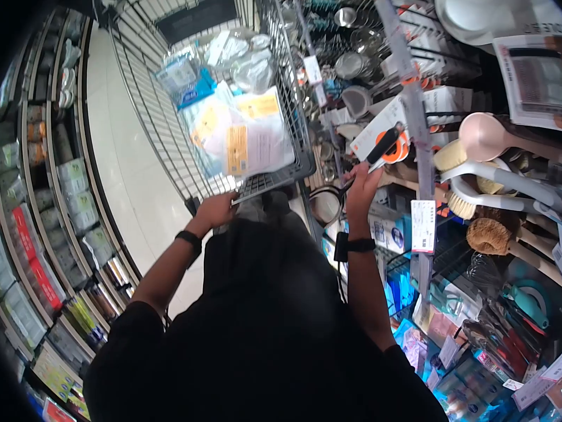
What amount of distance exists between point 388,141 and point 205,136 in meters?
0.593

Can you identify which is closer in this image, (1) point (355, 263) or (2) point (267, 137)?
(1) point (355, 263)

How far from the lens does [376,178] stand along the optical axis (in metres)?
0.410

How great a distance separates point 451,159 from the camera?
0.218 m

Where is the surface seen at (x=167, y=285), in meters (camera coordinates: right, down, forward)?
(-0.222, 0.139, 0.356)

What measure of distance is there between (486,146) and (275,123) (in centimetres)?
63.9

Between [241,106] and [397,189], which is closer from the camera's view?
[241,106]

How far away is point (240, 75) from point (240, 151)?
265mm

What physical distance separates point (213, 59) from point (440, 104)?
650mm

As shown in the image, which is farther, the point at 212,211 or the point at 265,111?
the point at 265,111

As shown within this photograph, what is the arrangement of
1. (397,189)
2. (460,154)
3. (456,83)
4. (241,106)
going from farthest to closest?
(397,189) → (241,106) → (456,83) → (460,154)

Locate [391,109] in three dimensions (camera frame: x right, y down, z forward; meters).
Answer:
(0.192, -0.185, 0.319)

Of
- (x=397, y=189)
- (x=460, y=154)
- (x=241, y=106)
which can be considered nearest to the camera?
(x=460, y=154)

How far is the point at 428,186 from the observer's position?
27.4 centimetres

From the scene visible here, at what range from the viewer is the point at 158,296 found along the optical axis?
1.099ft

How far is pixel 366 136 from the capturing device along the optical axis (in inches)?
15.39

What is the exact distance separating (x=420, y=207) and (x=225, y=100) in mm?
676

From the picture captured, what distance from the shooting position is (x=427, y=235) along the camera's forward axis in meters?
0.292

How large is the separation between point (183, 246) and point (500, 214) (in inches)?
23.81

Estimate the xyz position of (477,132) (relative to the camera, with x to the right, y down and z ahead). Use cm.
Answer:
(29.7, -12.7, 21.0)

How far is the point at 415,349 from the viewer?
51.5 centimetres

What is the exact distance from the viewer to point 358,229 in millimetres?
427

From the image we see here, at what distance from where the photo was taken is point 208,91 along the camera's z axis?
0.659 m
